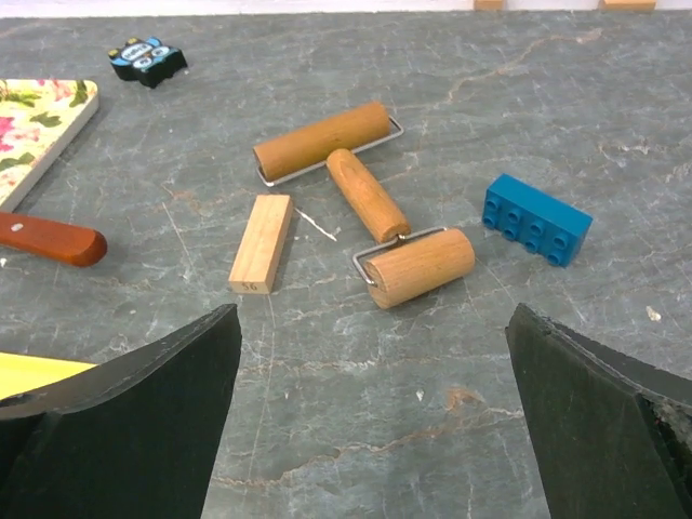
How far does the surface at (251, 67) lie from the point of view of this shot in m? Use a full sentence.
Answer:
In camera coordinates, the surface at (251, 67) has a depth of 0.475 metres.
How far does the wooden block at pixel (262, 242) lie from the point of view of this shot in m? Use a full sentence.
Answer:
In camera coordinates, the wooden block at pixel (262, 242) has a depth of 0.310 metres.
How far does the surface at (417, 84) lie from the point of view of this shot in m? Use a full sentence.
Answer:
In camera coordinates, the surface at (417, 84) has a depth of 0.422 metres.
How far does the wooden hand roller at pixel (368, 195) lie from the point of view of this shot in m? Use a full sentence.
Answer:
In camera coordinates, the wooden hand roller at pixel (368, 195) has a depth of 0.302 metres.
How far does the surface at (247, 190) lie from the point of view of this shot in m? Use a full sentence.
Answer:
In camera coordinates, the surface at (247, 190) has a depth of 0.363 metres.
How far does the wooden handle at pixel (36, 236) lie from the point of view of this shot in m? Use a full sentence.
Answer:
In camera coordinates, the wooden handle at pixel (36, 236) has a depth of 0.319 metres.
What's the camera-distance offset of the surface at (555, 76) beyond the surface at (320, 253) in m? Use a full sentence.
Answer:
Seen from the camera, the surface at (555, 76) lies further off than the surface at (320, 253) by about 0.091 metres.
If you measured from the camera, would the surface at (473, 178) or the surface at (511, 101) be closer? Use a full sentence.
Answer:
Between the surface at (473, 178) and the surface at (511, 101), the lens is nearest to the surface at (473, 178).
